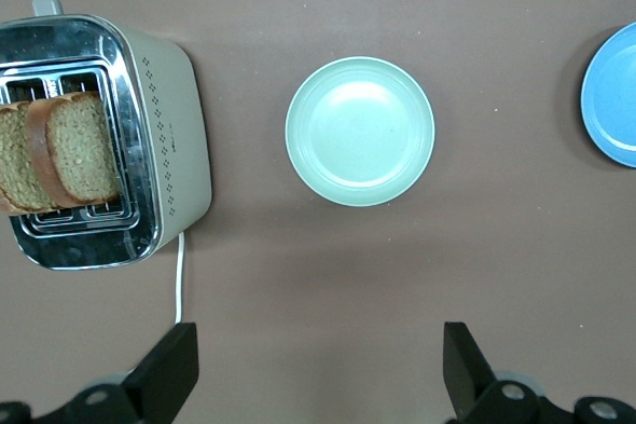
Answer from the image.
Query: If air were blown at the toaster from the outside inward toward the photo's middle, which way would the toaster be pushed, right or left?
Result: right
Query: Would pulling the toaster to the right bring it closer to the centre of the photo?
Result: yes
